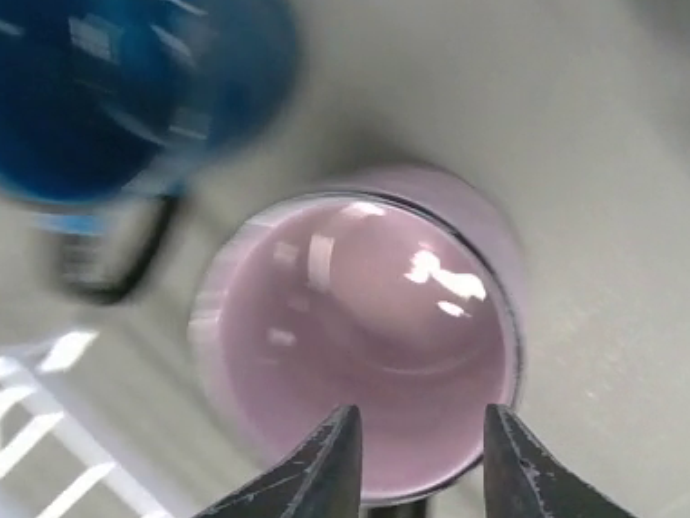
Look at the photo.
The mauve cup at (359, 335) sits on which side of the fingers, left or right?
left

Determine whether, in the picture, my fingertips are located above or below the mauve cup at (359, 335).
below

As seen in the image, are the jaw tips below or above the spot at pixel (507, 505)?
above

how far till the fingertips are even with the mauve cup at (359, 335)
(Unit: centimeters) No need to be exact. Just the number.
8

